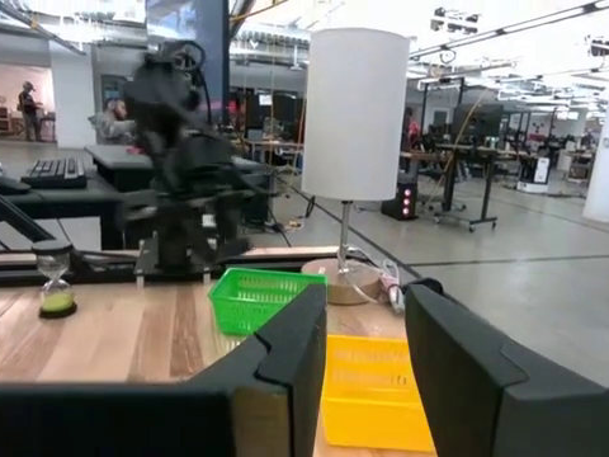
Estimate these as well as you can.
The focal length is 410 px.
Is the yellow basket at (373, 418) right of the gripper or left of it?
right
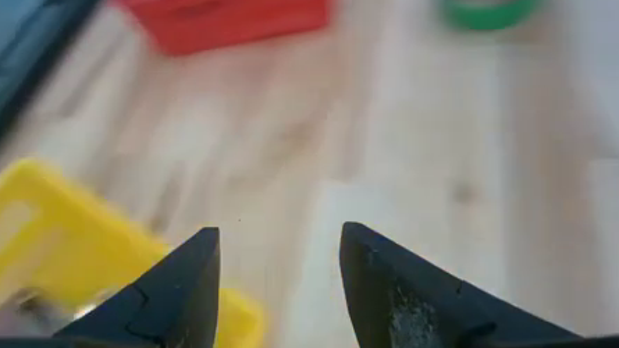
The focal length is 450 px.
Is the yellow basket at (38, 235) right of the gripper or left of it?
left
